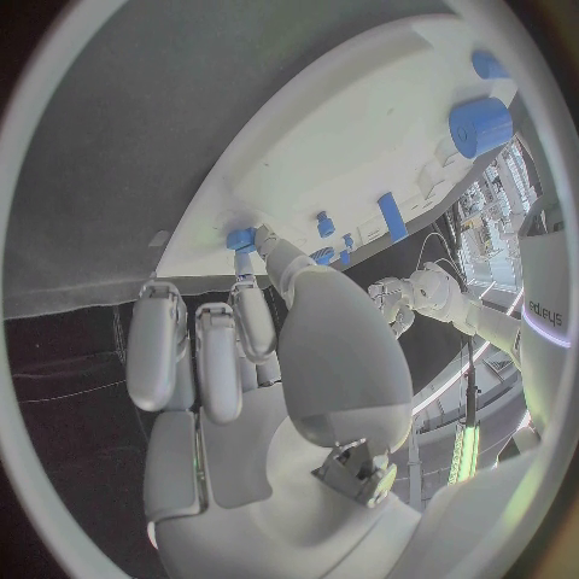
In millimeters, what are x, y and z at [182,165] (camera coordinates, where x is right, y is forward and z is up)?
(-52, 65, 51)

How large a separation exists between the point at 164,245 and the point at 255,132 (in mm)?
100

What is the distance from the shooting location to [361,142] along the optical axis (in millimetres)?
68

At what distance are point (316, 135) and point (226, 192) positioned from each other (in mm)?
57

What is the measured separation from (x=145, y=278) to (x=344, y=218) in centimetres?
21.4

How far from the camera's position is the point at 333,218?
5.90 inches

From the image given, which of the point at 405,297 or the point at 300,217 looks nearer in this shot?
the point at 300,217

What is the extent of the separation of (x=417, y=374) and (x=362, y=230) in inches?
52.79

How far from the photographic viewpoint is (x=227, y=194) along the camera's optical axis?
90 millimetres

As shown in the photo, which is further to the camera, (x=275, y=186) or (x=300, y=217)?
(x=300, y=217)

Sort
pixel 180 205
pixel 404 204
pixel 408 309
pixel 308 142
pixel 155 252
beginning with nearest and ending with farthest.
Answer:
1. pixel 308 142
2. pixel 180 205
3. pixel 155 252
4. pixel 404 204
5. pixel 408 309

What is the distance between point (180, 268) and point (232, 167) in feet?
0.360

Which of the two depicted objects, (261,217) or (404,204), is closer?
(261,217)

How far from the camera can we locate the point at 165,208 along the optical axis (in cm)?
8.1

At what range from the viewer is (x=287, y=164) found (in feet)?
0.228

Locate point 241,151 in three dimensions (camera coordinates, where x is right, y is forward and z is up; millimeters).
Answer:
(-20, 66, 53)

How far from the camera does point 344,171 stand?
0.287 feet

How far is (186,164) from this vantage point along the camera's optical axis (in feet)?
0.215

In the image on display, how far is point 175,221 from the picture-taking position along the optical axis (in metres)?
0.095

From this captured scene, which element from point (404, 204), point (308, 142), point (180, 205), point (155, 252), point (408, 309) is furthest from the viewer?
point (408, 309)

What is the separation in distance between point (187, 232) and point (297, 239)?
12.7 cm

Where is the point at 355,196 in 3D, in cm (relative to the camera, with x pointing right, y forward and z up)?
(5.9, 12.0, 6.2)

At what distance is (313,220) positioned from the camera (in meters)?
0.135
